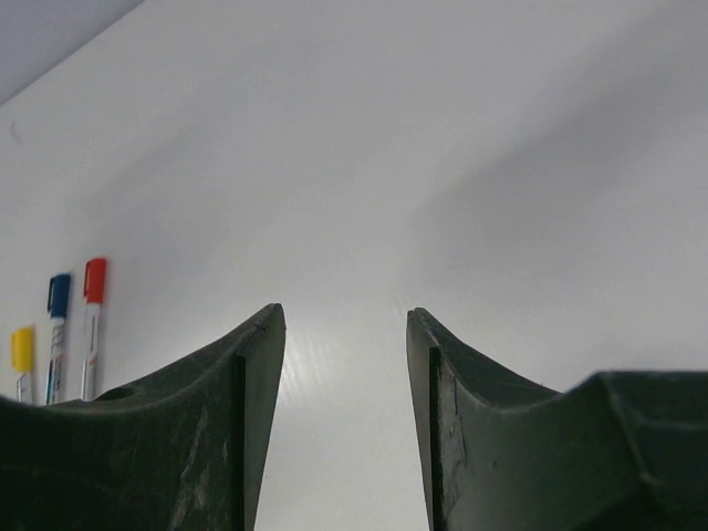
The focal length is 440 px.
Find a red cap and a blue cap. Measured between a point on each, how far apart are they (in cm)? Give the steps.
Red cap: pixel (94, 276), depth ~ 37.4 cm
Blue cap: pixel (58, 303), depth ~ 38.0 cm
Offset in the image plane ~ 4.4 cm
Depth offset = 38.0 - 37.4 = 0.6 cm
Distance = sqrt(offset in the image plane**2 + depth offset**2) = sqrt(4.4**2 + 0.6**2) = 4.4 cm
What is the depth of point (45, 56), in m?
0.481
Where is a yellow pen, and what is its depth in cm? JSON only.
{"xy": [23, 337], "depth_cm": 38.5}
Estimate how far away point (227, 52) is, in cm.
39.4
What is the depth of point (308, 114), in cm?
34.3
